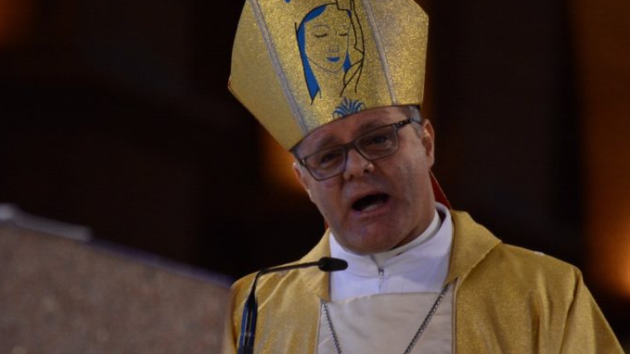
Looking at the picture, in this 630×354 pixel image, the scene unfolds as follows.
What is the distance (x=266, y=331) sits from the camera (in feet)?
16.4

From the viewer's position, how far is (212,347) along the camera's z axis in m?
8.20

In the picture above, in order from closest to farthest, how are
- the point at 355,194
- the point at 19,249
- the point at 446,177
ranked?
the point at 355,194 → the point at 19,249 → the point at 446,177

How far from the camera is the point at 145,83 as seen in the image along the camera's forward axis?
11681 millimetres

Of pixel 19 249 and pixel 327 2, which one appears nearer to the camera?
pixel 327 2

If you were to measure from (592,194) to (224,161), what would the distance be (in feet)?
8.73

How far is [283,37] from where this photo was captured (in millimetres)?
5088

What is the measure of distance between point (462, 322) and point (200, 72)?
969 cm

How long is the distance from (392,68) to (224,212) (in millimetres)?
9612

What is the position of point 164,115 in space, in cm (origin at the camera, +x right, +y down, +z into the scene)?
(-71, -29, 1201)

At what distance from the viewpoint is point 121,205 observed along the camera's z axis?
11.7 metres

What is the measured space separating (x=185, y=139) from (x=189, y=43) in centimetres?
120

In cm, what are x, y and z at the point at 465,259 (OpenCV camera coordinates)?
(29, 16, 485)

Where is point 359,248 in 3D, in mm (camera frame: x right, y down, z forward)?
(82, 132, 4677)

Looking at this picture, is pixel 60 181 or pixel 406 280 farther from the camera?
pixel 60 181

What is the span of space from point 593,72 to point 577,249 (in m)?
1.06

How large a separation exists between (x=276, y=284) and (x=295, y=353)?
0.95 ft

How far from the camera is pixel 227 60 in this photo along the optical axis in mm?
14342

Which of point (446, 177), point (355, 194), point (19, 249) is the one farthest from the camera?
point (446, 177)

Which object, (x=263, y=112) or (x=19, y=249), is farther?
(x=19, y=249)

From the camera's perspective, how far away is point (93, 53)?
11.2 m

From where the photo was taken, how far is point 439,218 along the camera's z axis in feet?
16.7

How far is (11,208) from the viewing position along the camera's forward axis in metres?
10.8
